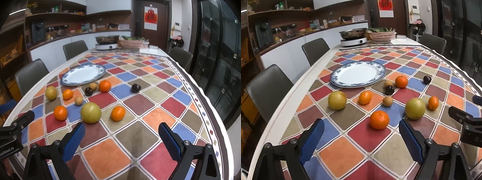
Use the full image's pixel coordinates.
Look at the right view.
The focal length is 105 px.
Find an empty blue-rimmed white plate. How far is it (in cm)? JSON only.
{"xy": [358, 73], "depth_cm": 40.8}
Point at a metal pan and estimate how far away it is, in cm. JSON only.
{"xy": [353, 34], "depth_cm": 78.6}
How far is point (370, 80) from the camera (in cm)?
34.4
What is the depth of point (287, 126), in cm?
23.1
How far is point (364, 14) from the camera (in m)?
1.759
